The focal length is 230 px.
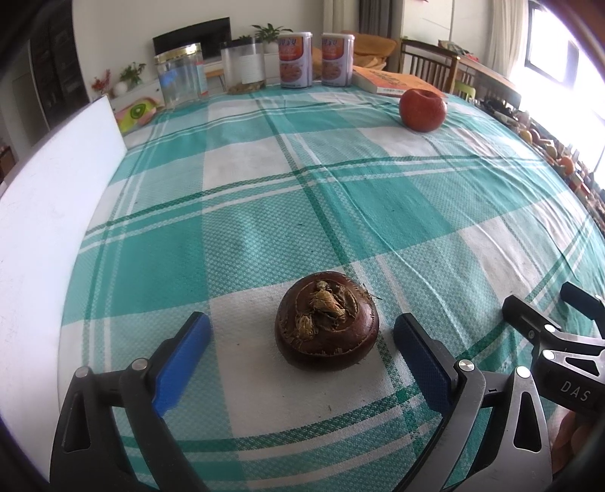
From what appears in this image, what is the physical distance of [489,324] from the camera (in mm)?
103

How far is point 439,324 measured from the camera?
0.108m

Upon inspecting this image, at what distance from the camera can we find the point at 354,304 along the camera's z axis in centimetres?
9.2

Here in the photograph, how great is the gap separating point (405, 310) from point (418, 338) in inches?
1.26

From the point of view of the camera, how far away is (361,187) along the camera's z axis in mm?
176

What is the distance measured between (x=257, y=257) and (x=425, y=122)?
0.894ft

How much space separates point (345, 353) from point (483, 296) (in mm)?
107

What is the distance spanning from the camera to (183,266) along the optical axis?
0.134 metres

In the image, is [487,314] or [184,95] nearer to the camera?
[487,314]

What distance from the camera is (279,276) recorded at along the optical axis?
129 millimetres

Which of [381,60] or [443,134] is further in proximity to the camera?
[381,60]

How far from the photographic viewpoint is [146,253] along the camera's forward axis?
0.462 feet

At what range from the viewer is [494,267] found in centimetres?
12.8

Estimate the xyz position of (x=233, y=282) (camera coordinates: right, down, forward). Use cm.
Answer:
(-3.7, 1.8, 12.7)

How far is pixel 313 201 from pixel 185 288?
0.343 ft

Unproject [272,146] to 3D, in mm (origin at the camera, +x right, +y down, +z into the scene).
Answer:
(-27, -104, 218)

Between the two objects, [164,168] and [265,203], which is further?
[164,168]
